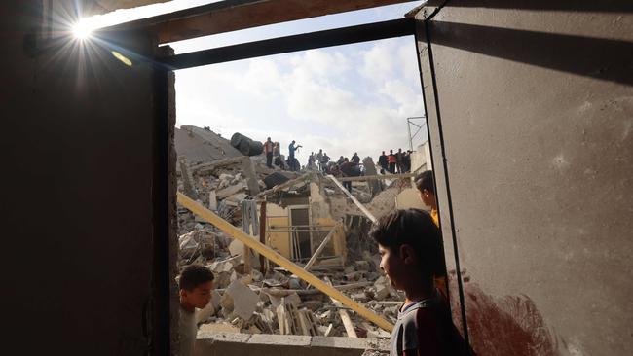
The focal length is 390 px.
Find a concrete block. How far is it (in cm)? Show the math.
Pixel: (280, 339)
Edge pixels: (248, 339), (311, 340)
Apparent size = √((311 - 248)² + (340 - 339)²) = 63 px
True size ≈ 38.0 cm
Distance from the camera = focal length · true size / apparent size = 390 · 38.0 / 63 = 235.2 cm
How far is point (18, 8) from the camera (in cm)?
94.8
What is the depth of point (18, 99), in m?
0.935
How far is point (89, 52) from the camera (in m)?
1.097
